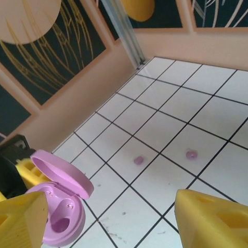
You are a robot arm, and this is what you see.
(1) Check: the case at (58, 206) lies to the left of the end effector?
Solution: yes
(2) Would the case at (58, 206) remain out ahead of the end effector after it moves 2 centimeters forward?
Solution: yes
